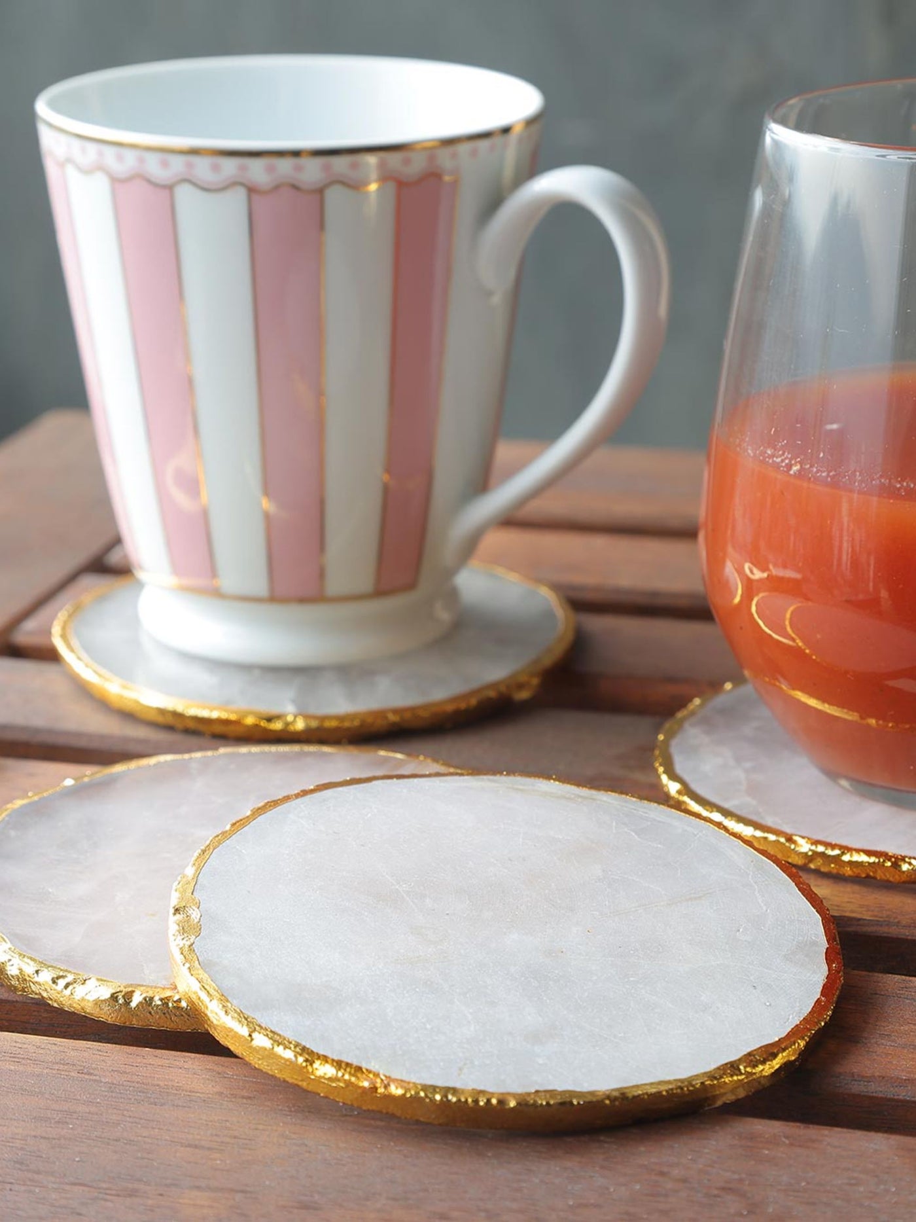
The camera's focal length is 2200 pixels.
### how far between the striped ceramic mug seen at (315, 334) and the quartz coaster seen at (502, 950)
Looks like 12.9 cm.

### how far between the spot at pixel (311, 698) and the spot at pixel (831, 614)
Looks like 10.5 cm.

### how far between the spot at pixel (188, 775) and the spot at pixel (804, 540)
Looks like 11.3 cm.

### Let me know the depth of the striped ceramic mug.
40.1 cm.

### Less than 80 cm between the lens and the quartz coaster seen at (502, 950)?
Yes

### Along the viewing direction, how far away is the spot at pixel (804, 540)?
It's about 36.0 cm away.

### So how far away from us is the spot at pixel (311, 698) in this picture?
41.4 cm, roughly.

